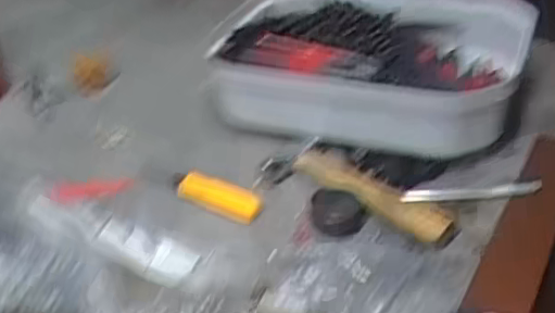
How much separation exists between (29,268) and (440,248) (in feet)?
0.90

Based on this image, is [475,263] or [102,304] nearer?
[102,304]

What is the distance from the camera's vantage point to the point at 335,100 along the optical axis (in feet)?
1.78

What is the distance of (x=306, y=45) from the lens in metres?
0.61

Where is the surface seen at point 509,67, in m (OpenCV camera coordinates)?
(0.229, -0.087, 0.662)

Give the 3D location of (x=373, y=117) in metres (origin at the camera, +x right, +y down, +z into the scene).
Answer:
(0.073, -0.030, 0.515)

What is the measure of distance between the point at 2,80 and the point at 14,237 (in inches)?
11.87

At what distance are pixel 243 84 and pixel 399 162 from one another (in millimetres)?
142

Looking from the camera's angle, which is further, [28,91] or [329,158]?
[28,91]

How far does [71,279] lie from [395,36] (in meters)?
0.36

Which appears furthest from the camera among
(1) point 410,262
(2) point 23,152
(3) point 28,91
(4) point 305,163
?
(3) point 28,91

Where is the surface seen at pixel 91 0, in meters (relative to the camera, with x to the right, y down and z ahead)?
(-0.265, -0.223, 0.952)

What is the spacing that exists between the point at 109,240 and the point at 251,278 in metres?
0.12

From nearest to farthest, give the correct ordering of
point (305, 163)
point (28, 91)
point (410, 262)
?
1. point (410, 262)
2. point (305, 163)
3. point (28, 91)

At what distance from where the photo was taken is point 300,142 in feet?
1.88

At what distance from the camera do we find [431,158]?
0.54m

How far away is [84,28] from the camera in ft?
3.32

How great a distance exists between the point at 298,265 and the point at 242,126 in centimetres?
18.3

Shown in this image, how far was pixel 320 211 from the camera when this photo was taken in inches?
19.31

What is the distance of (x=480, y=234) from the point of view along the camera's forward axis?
470 mm

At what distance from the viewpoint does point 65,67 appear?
0.71 m

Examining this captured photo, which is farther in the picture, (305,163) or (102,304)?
(305,163)

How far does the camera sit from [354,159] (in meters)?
0.55
